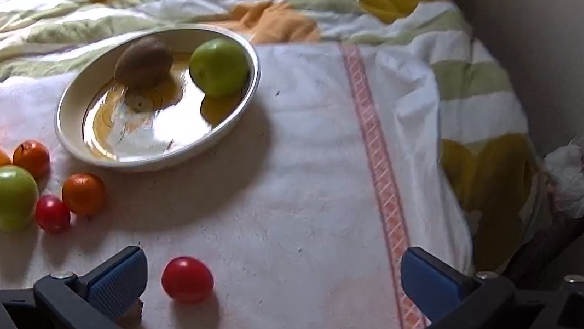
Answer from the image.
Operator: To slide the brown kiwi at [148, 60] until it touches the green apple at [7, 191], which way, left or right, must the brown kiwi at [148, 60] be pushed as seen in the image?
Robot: left
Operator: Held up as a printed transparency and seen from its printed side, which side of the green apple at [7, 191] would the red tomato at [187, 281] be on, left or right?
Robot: right
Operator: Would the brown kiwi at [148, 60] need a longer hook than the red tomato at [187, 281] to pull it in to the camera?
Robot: yes
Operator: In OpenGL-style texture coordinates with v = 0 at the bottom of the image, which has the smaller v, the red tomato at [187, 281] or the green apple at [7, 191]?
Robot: the red tomato
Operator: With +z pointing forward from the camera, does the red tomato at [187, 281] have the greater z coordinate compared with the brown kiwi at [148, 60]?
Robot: no
